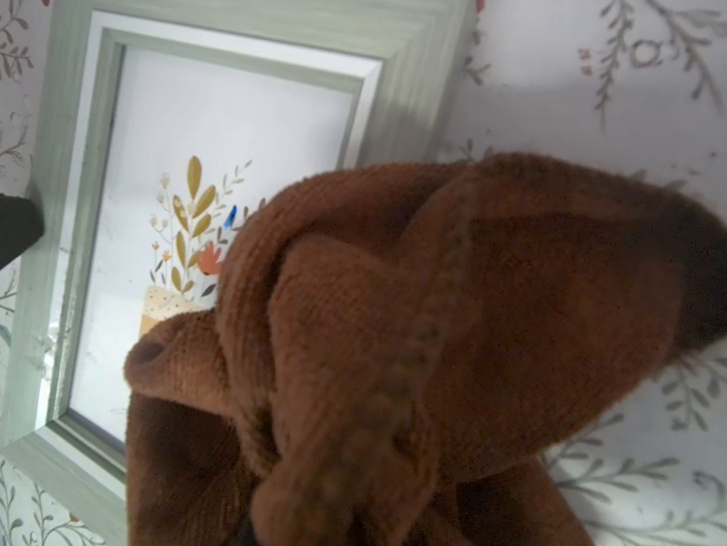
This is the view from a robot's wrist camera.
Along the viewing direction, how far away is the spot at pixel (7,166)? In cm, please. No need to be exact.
17 centimetres
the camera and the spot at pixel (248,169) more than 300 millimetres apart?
no
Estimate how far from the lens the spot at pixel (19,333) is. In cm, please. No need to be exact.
15 centimetres
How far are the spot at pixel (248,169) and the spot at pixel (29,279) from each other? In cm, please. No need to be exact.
11 centimetres
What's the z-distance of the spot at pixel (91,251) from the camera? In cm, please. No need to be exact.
14 centimetres
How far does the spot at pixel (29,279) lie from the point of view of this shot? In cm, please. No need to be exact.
15 centimetres
